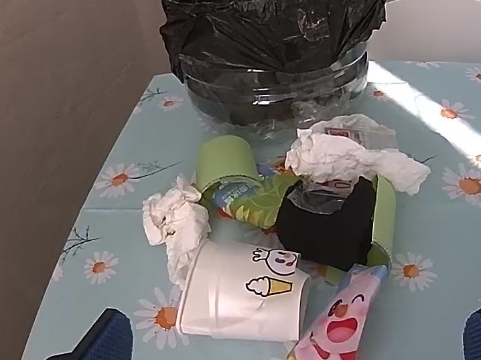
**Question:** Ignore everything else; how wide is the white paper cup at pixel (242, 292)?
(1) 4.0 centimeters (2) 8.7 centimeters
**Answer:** 2

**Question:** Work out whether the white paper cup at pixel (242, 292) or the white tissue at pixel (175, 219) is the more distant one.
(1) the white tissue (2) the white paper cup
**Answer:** 1

